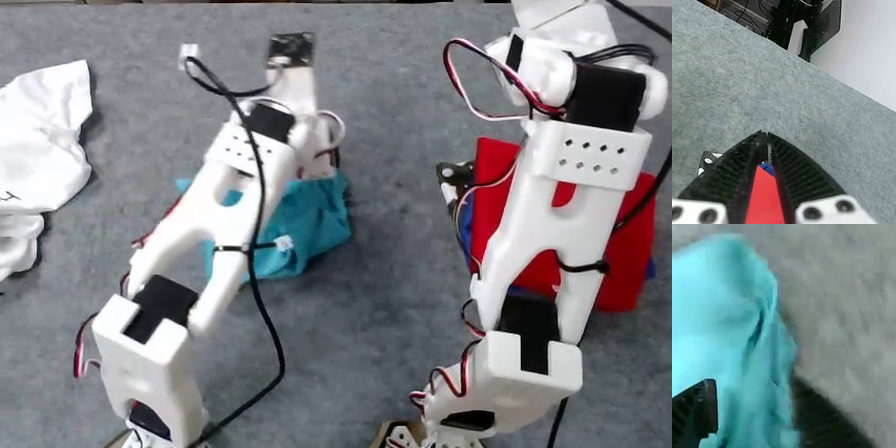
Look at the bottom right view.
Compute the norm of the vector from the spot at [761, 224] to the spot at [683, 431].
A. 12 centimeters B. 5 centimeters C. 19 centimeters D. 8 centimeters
A. 12 centimeters
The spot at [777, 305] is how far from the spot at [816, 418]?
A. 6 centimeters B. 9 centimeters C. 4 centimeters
B. 9 centimeters
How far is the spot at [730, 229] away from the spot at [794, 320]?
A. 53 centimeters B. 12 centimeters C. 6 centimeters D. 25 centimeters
C. 6 centimeters
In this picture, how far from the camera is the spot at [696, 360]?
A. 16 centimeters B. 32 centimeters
A. 16 centimeters
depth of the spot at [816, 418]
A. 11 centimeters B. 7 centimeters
A. 11 centimeters
